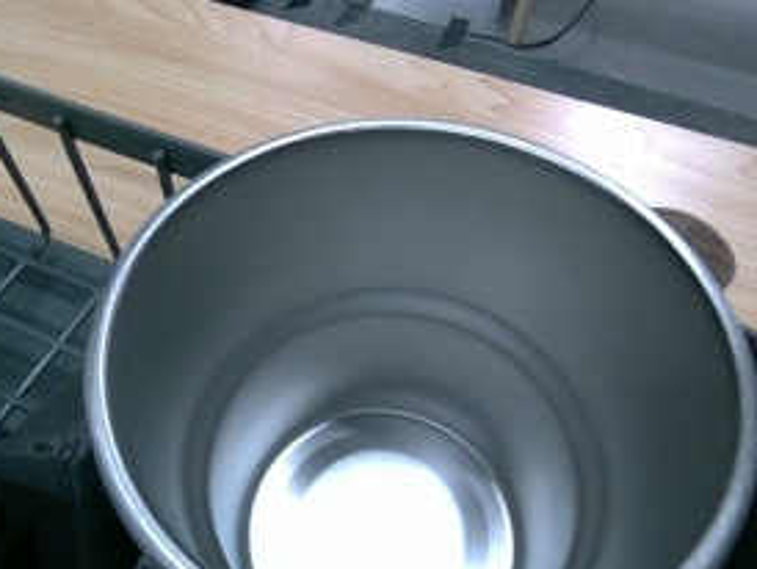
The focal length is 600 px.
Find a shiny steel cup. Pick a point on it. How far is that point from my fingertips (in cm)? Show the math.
Where the fingertips would meet: at (394, 377), depth ~ 11.2 cm
Shiny steel cup: at (424, 407), depth ~ 13.3 cm
Forward = object depth - fingertip depth = 13.3 - 11.2 = 2.1 cm
Right of the fingertips ~ 0.8 cm
Down from the fingertips ~ 0.8 cm
Distance = sqrt(forward**2 + right**2 + down**2) = sqrt(2.1**2 + 0.8**2 + 0.8**2) = 2.4 cm
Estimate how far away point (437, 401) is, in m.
0.130
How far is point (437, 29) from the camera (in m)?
1.468
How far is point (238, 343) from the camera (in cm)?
9.8
